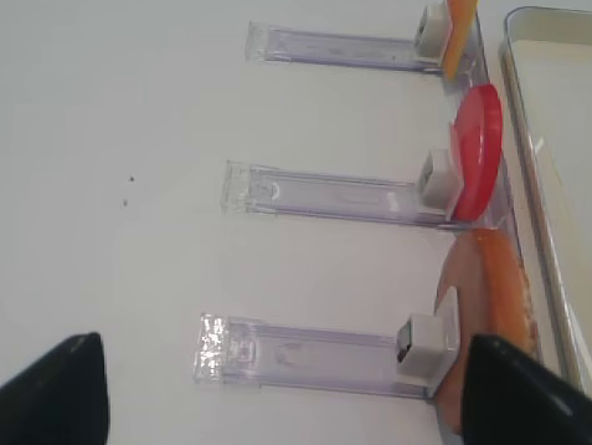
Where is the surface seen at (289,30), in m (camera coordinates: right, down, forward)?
(-0.005, -0.157, 0.497)

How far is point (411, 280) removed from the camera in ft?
1.207

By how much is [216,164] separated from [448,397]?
21.3cm

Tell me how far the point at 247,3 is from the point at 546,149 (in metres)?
0.269

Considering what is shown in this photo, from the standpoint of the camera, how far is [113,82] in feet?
1.486

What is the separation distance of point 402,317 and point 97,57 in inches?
12.01

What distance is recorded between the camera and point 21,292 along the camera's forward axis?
34.6cm

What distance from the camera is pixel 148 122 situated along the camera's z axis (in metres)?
0.431

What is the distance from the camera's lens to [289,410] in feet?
1.037

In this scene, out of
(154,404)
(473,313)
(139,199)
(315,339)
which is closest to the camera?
(473,313)

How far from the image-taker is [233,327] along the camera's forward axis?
0.342 m

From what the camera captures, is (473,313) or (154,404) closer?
(473,313)

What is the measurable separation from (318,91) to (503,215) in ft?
0.534

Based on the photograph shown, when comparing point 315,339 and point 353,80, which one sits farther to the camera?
point 353,80

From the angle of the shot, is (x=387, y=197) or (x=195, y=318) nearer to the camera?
(x=195, y=318)

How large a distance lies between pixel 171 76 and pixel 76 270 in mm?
177

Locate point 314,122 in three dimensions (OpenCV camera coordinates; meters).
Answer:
(0.013, -0.072, 0.440)

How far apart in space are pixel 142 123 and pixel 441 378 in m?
0.267

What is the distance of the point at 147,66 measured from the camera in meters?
0.466

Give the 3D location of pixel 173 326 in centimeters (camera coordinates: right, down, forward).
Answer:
(-6.9, 5.8, 34.0)

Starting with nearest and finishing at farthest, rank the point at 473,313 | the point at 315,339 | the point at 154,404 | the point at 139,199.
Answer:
the point at 473,313 → the point at 154,404 → the point at 315,339 → the point at 139,199

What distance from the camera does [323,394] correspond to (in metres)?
0.323

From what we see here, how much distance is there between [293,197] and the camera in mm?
399
